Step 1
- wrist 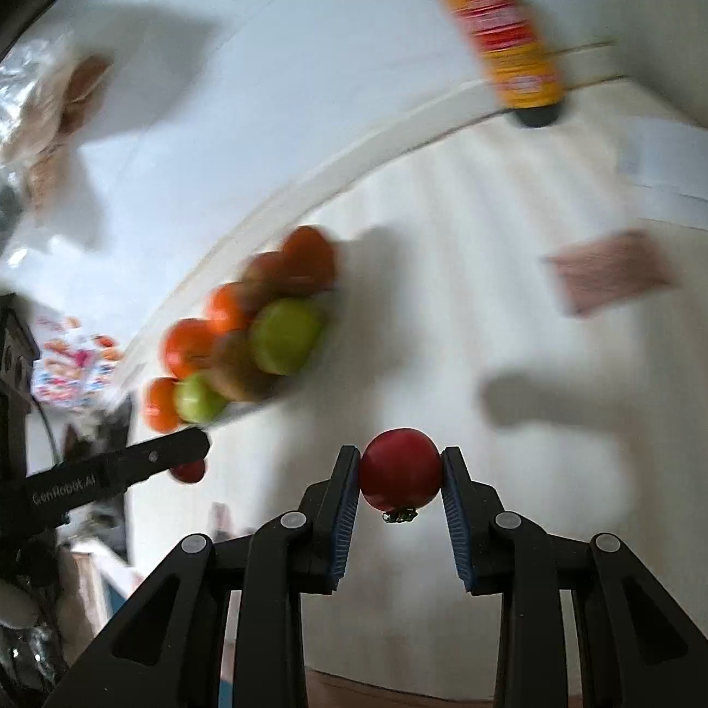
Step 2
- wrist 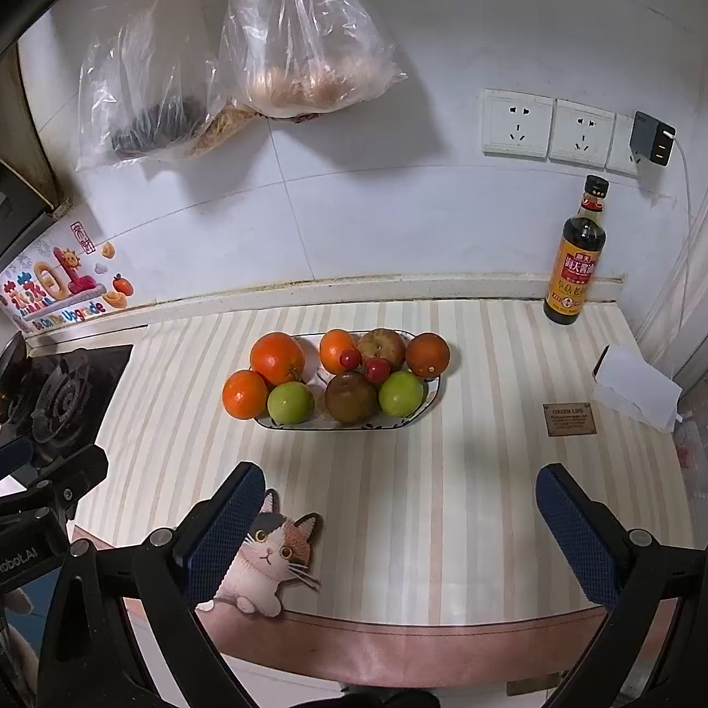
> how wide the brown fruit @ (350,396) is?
0.06 m
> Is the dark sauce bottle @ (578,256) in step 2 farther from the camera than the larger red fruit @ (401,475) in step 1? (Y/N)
Y
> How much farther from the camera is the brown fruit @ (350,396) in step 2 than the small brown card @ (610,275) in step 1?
0.22 m
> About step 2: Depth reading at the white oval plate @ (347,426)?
0.42 m
